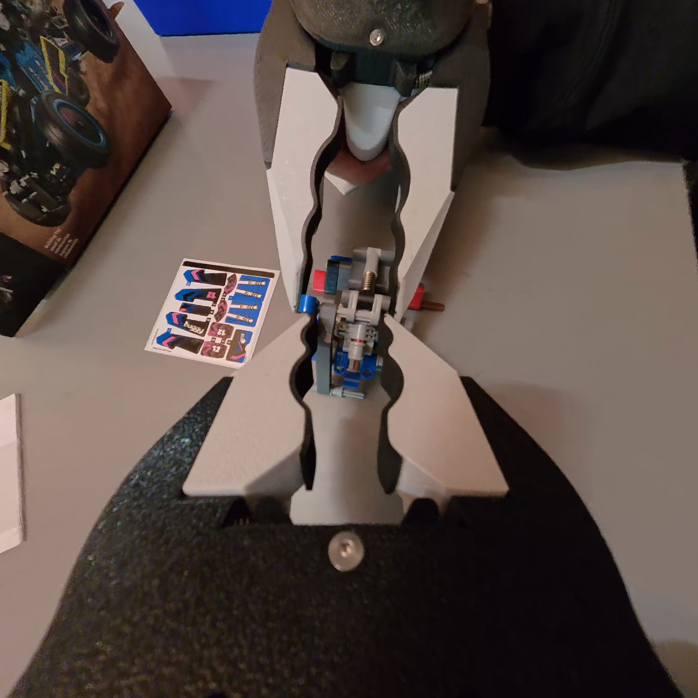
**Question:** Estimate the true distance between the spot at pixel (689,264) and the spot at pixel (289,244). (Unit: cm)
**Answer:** 24.6 centimetres

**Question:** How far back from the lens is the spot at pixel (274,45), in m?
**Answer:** 0.123 metres

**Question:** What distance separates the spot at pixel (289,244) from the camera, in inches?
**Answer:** 5.3 inches

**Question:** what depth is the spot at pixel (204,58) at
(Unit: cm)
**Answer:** 31.7 centimetres

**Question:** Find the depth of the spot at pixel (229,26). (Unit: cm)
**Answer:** 31.6 centimetres

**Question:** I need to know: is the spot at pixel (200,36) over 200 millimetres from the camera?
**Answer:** yes

